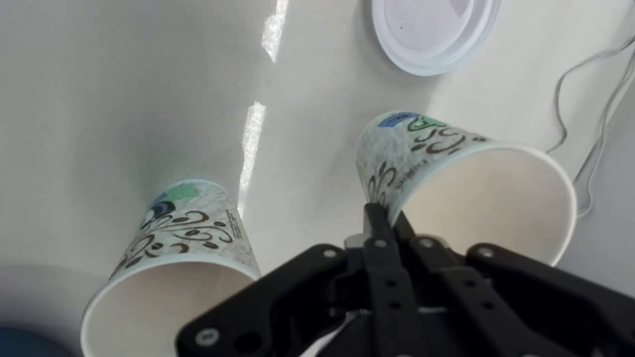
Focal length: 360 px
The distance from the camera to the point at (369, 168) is 19.3 centimeters.
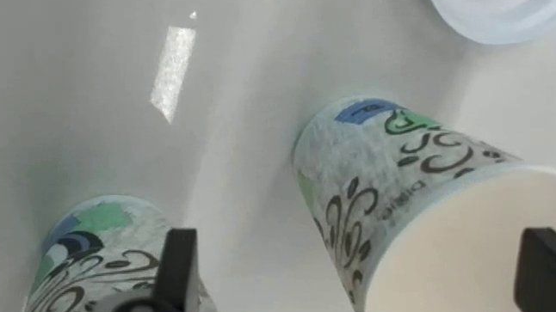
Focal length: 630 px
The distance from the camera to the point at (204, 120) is 27.5 centimeters.
